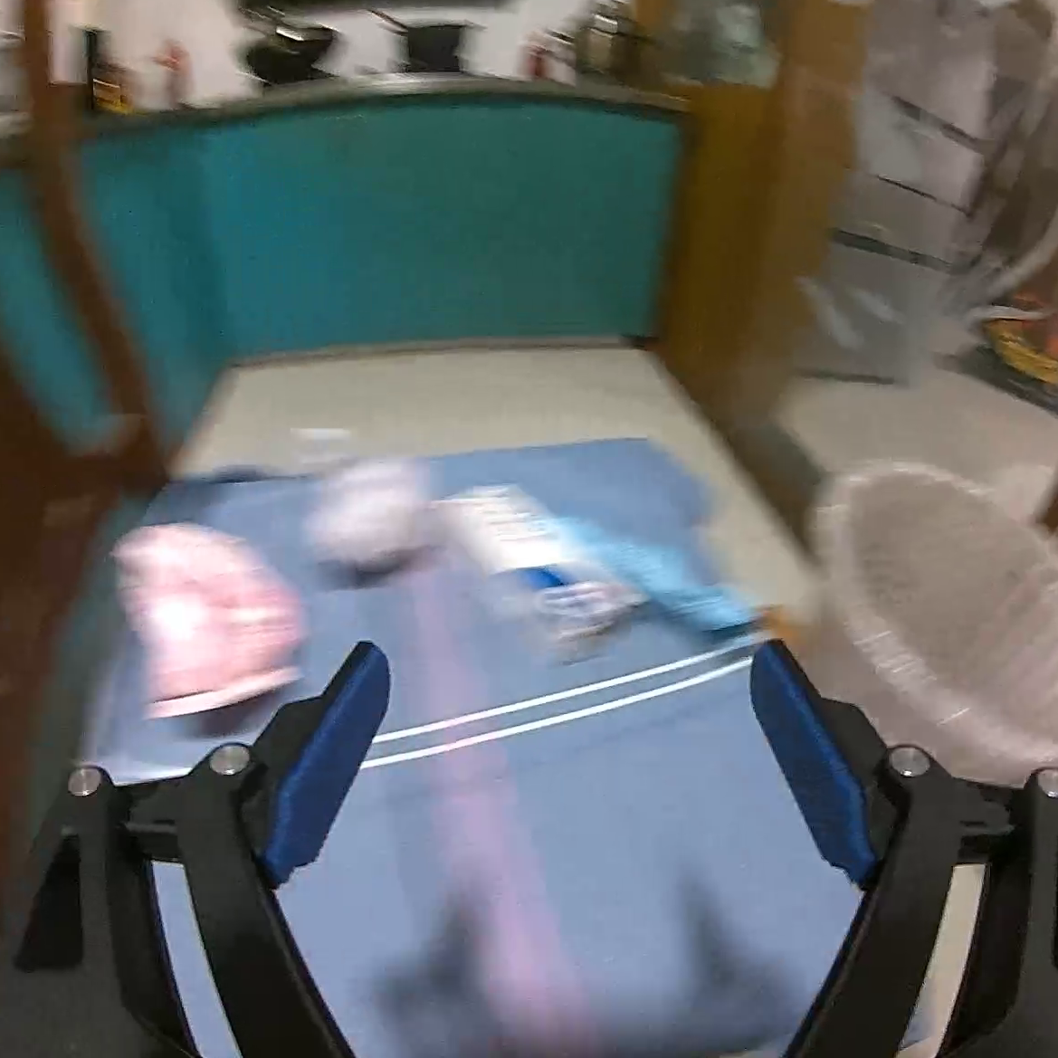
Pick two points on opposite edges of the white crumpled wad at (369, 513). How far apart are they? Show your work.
Actual size ≈ 7.0 cm
Edge pixels: (355, 464), (387, 572)
Size in pixels = √((387 − 355)² + (572 − 464)²) = 113 px
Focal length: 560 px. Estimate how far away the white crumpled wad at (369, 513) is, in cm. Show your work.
Distance from the camera = focal length × actual size / size in pixels = 560 × 7.0 / 113 = 34.7 cm
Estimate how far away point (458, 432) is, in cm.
124.8
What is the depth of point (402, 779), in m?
0.232
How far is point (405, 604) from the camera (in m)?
0.317
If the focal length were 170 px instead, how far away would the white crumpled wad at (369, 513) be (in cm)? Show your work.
Distance from the camera = focal length × actual size / size in pixels = 170 × 7.0 / 113 = 10.5 cm
